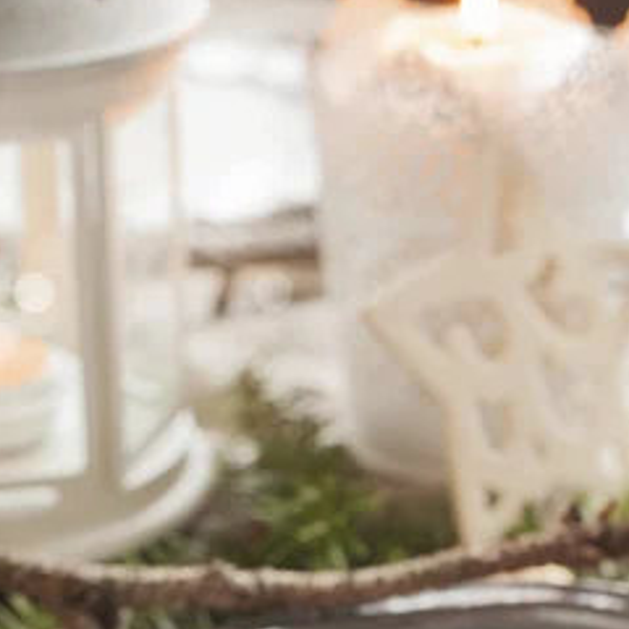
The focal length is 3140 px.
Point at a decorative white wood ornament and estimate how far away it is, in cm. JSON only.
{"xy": [520, 357], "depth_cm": 59.3}
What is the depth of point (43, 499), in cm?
57.2
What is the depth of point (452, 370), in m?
0.587
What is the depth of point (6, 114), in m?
0.516
